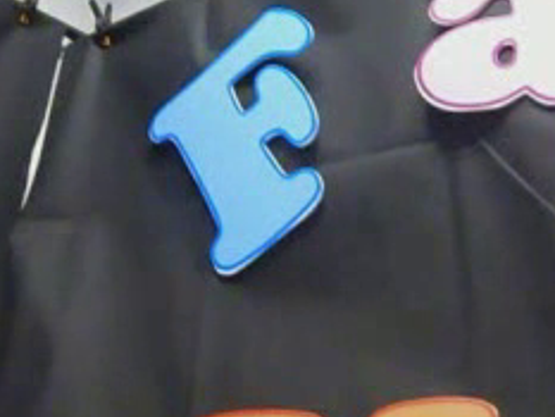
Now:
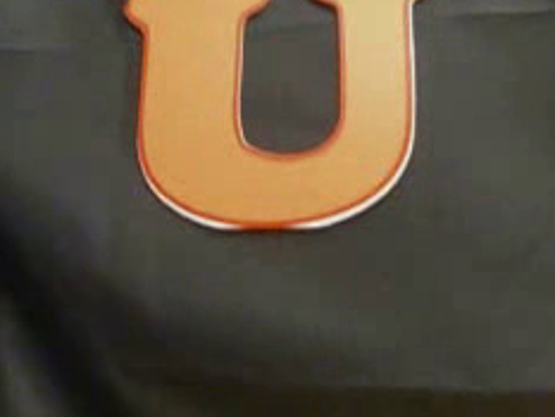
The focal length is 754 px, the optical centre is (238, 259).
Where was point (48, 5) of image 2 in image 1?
out of view
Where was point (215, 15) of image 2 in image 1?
out of view
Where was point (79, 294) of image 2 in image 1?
out of view
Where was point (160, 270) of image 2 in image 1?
out of view
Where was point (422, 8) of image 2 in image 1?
out of view
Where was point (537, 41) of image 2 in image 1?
out of view
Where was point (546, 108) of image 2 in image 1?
out of view
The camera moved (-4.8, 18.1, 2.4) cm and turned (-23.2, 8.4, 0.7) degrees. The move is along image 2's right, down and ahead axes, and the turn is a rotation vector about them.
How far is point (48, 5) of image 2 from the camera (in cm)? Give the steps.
Same point in image 1: out of view, so can't triangulate
Estimated depth ≈ 74.8 cm
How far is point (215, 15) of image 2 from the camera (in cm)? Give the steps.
Same point in image 1: out of view, so can't triangulate
Estimated depth ≈ 69.9 cm
